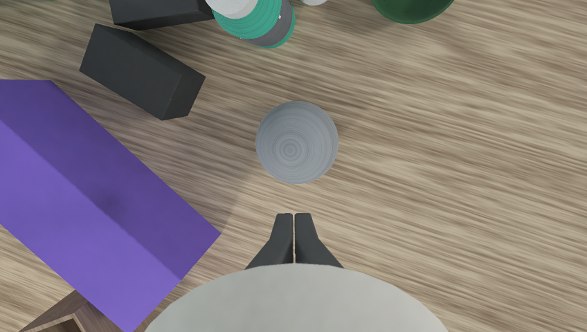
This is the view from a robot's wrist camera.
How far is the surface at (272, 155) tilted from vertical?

64°.

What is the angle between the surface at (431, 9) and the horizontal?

61°.

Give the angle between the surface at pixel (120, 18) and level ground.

1°.

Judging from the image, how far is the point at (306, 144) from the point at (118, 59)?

16.4 cm.

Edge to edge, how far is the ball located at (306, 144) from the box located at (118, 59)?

7.0 cm.

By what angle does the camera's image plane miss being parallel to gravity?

74°.

